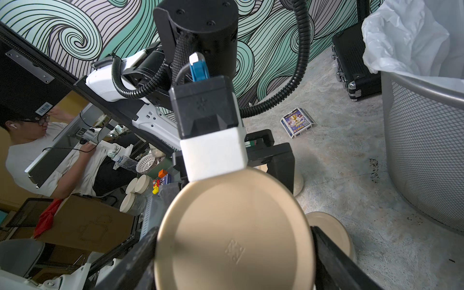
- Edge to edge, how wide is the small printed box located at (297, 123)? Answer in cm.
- 8.9 cm
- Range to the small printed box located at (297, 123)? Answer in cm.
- 54.2 cm
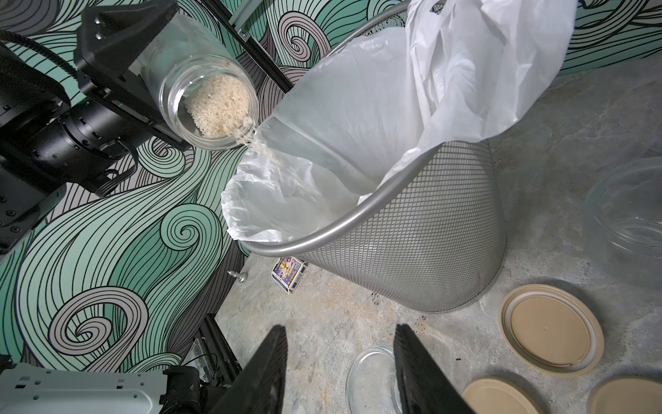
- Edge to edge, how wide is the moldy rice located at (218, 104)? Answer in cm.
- 5.8 cm
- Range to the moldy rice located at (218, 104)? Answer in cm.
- 21.6 cm
